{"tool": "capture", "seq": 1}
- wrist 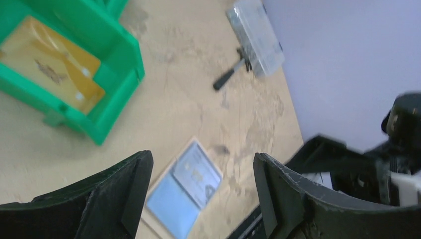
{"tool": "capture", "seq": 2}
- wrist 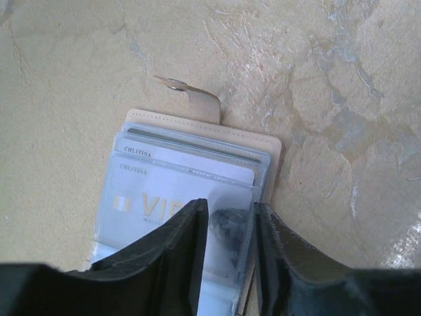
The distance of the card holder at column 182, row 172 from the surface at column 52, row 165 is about eleven centimetres.
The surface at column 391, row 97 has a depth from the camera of sixteen centimetres.
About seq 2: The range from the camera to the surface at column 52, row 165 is twenty-two centimetres.
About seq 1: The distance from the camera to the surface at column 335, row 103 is sixty-nine centimetres.
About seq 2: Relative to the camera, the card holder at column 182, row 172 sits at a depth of seventeen centimetres.
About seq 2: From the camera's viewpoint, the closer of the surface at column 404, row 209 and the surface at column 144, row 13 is the surface at column 404, row 209.
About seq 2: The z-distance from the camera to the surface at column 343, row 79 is sixteen centimetres.
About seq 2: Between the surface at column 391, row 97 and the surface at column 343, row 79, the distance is three centimetres.
